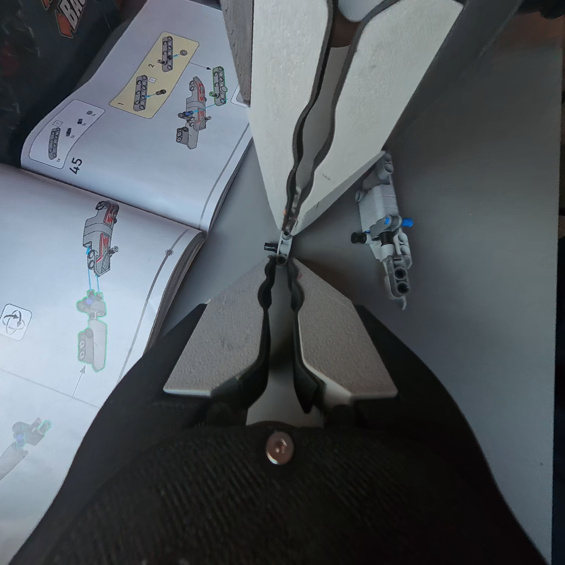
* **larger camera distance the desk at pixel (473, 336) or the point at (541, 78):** the point at (541, 78)
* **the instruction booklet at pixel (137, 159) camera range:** 15.7 cm
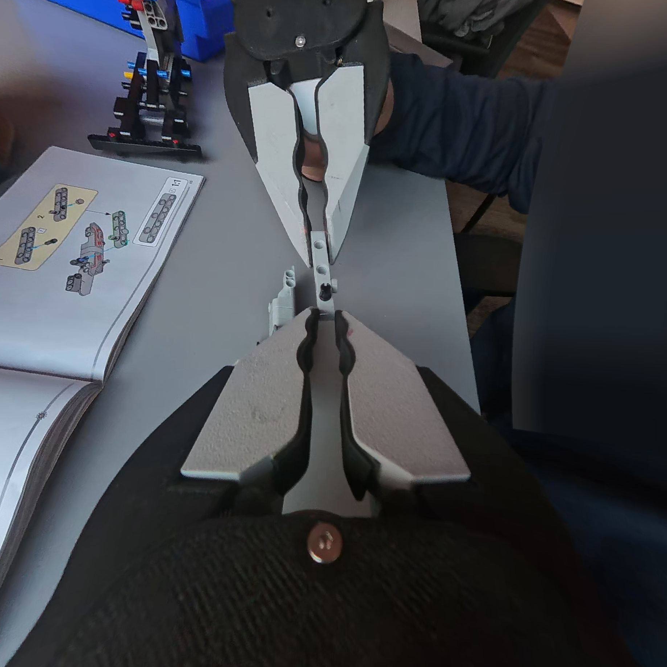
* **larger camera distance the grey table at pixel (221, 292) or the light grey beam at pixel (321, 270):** the grey table
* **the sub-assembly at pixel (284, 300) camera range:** 19.1 cm
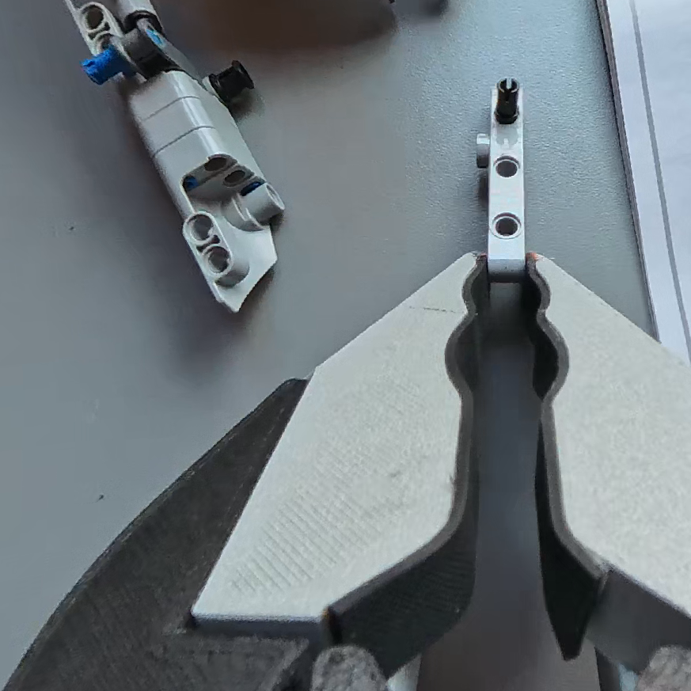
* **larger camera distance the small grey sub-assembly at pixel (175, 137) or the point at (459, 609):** the small grey sub-assembly at pixel (175, 137)
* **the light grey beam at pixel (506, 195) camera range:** 13.5 cm
